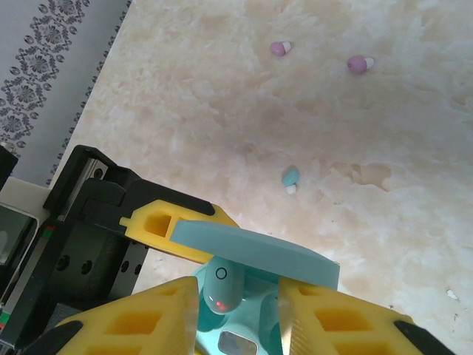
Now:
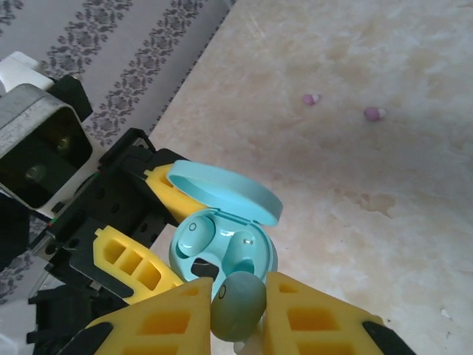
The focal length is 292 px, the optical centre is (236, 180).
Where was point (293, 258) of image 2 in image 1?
hidden
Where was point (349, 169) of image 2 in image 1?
[334, 135]
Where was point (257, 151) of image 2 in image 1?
[222, 118]
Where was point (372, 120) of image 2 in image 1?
[358, 72]
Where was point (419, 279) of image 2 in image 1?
[422, 259]
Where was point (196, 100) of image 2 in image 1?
[138, 54]
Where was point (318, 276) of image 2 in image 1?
hidden
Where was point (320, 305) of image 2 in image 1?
on the gripper
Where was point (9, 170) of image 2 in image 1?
moved
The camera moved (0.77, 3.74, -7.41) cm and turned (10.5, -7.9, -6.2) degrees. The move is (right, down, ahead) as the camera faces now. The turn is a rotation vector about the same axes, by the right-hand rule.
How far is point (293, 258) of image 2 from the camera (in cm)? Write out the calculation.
In image 1: hidden, so can't triangulate
Estimated depth ≈ 38.0 cm
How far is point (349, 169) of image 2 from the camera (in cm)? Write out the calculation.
In image 1: (334, 135)
Lens distortion: small
Without the rotation = (334, 135) rotated by (-10.5, 7.9, 6.2) degrees = (382, 201)
Shift in x = 382 − 349 = 33 px
Pixels from centre = 382 − 236 = 146 px
Depth = (focal length × move right − pixels from centre × move ahead) ÷ shift = (292 × 0.77 − 146 × (-7.41)) ÷ 33 = (224.84 − (-1081.86)) ÷ 33 = 1306.7 ÷ 33 = 39.6 cm
